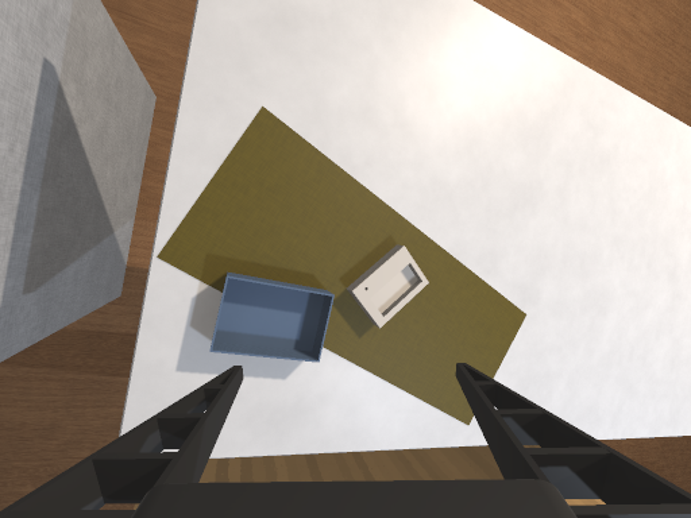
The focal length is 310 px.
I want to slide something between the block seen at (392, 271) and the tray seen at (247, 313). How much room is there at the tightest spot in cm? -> 2.6
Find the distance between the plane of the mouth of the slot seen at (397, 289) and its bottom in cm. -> 1.1
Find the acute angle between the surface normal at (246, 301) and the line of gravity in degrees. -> 0
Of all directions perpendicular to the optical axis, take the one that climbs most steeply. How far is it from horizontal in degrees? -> 20
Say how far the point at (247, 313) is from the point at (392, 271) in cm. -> 18.2
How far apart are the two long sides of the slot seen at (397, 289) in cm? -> 3.2
